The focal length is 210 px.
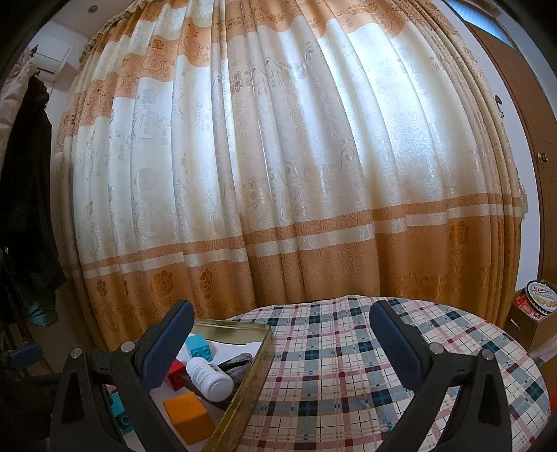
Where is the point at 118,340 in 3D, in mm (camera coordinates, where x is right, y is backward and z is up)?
(-734, -680, -457)

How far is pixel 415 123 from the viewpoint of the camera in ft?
1.52

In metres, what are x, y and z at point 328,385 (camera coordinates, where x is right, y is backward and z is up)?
(0.058, -0.215, -0.180)

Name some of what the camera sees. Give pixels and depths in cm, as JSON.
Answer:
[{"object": "white bottle", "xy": [208, 375], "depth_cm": 17.2}]

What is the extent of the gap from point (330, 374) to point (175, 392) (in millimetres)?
207

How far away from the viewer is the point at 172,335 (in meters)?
0.08

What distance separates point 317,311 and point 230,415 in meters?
0.30

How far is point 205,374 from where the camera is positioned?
0.17 m

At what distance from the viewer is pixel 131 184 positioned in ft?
1.83

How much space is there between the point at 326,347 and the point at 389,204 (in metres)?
0.36

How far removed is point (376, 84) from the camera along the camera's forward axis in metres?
0.47

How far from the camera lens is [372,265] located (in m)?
0.46

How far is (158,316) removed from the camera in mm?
596

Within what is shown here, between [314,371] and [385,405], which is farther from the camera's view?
[314,371]

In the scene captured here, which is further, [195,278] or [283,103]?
[195,278]

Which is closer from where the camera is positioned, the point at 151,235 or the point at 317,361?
the point at 317,361

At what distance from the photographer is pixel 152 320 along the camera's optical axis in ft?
2.16

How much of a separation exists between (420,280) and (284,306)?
0.42 meters
